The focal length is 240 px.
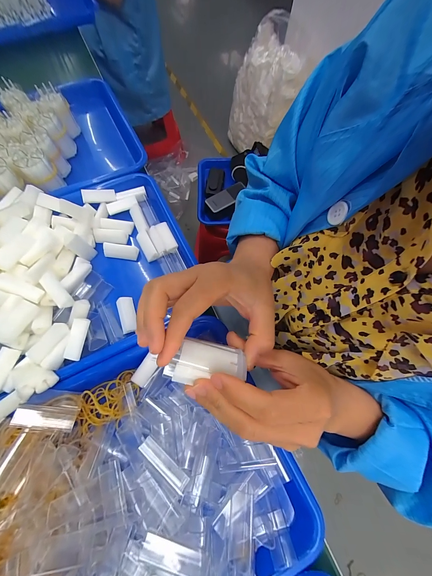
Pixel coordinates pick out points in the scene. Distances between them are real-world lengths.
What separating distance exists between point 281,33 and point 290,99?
0.742 ft

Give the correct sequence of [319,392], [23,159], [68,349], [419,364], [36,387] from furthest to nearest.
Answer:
[23,159] → [68,349] → [36,387] → [419,364] → [319,392]

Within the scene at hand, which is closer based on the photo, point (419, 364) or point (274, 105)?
point (419, 364)

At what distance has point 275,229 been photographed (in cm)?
26.6

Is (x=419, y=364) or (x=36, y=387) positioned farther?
(x=36, y=387)

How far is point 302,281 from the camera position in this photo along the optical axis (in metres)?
0.239

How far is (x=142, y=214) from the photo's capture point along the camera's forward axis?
0.352 metres

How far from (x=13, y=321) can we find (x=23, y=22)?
0.744 metres

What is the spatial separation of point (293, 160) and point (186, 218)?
106.7 cm

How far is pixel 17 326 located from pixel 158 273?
0.578 ft

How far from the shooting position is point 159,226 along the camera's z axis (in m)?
0.339

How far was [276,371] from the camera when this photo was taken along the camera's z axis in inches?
7.79

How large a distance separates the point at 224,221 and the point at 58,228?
1.433 feet

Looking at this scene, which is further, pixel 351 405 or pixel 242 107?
pixel 242 107

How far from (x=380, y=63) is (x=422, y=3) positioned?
3.1cm

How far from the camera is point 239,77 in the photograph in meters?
1.121

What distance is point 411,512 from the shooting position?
0.224m

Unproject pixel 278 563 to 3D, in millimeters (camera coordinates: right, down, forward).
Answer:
(56, 247, 211)

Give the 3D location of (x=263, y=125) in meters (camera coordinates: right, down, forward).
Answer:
(0.229, -0.790, 1.145)

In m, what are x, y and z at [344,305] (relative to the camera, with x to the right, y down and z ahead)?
(0.116, 0.016, 0.212)

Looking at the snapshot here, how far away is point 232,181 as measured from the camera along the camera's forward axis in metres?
0.724

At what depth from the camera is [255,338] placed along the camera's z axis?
188mm

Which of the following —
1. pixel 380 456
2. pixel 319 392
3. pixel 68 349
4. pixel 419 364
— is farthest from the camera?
pixel 68 349
